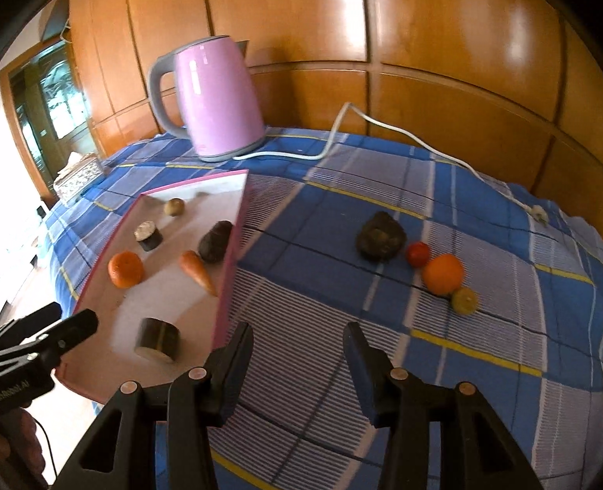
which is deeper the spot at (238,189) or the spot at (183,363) the spot at (238,189)
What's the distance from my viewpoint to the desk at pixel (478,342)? 155 mm
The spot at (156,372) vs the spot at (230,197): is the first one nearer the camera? yes
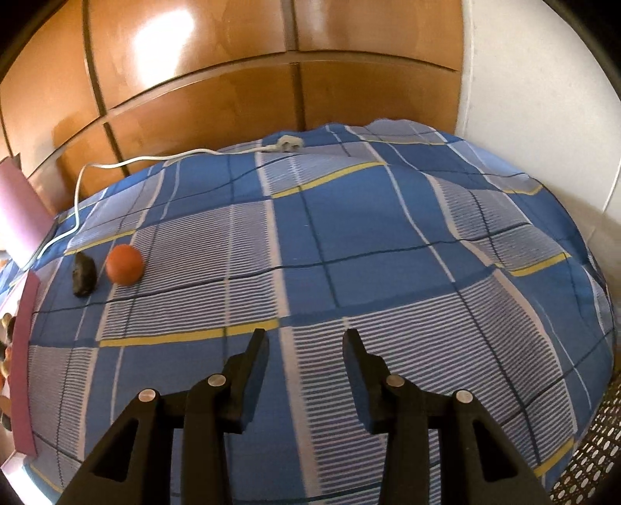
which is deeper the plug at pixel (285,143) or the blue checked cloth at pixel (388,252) the plug
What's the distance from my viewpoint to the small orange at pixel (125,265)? 166 mm
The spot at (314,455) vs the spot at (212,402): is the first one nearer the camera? no
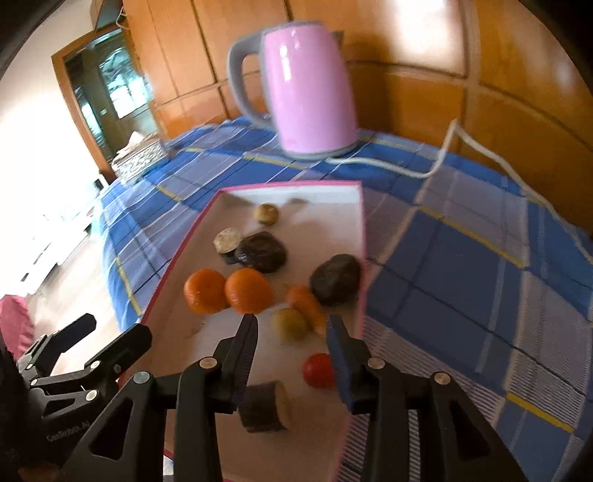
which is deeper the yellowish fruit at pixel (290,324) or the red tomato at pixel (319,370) the yellowish fruit
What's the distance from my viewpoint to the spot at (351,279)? 164 mm
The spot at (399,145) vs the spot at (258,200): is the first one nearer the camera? no
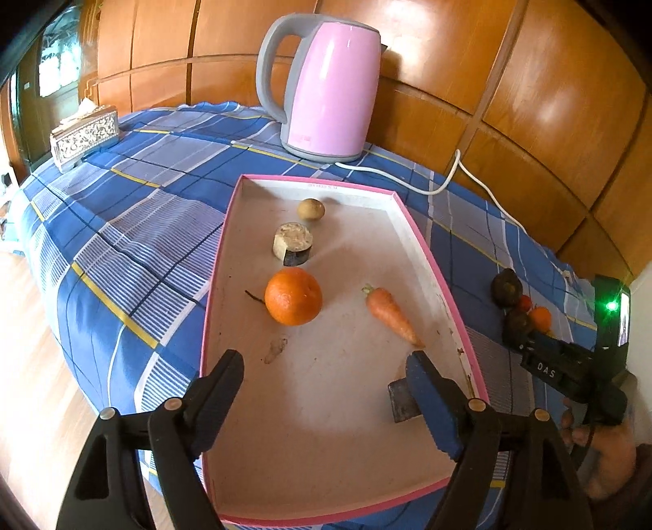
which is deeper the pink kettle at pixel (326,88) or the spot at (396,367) the pink kettle at pixel (326,88)
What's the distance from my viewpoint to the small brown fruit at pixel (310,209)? 242 mm
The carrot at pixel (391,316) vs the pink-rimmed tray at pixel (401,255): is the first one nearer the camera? yes
